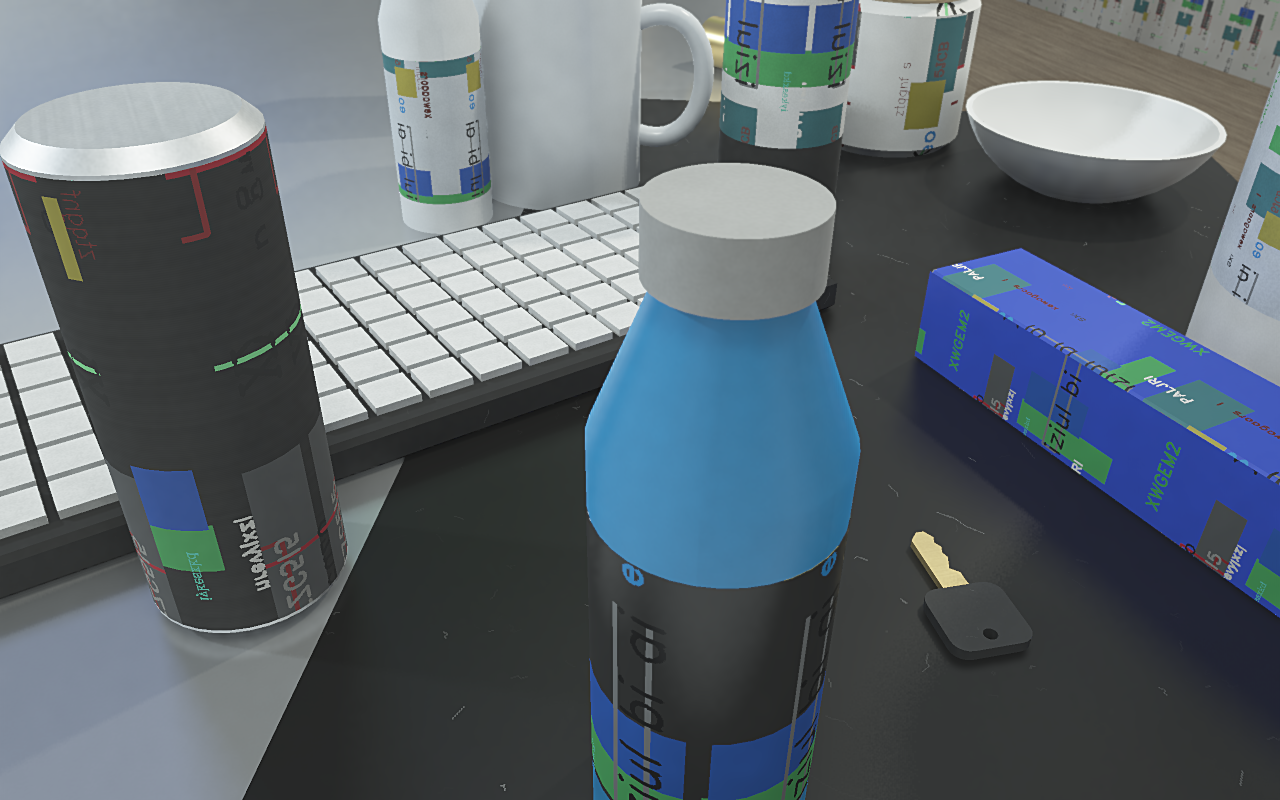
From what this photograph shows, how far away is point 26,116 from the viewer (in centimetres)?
21.8

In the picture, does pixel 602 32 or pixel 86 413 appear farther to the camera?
pixel 602 32

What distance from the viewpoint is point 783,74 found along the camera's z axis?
1.505 feet

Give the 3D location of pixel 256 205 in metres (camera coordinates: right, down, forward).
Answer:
(-0.084, -0.043, 0.225)

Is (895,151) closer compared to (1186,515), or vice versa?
(1186,515)

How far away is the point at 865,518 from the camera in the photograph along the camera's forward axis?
1.043 ft

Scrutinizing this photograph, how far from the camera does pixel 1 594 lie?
0.283m

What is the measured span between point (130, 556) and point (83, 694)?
0.052 metres

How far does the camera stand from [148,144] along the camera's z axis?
0.205m

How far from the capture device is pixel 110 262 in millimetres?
211

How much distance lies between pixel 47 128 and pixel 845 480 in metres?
0.176

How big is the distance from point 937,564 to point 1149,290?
0.225m

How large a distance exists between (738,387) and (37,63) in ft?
2.469

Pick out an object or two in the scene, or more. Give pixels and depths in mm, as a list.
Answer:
- mug (575, 95): 484 mm
- can (186, 341): 224 mm

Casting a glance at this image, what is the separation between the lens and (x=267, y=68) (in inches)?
28.25

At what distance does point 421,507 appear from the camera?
0.320m

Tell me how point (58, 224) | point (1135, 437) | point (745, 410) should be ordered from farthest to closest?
point (1135, 437)
point (58, 224)
point (745, 410)

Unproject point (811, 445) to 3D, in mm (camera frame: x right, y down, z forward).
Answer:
(27, 7, 163)
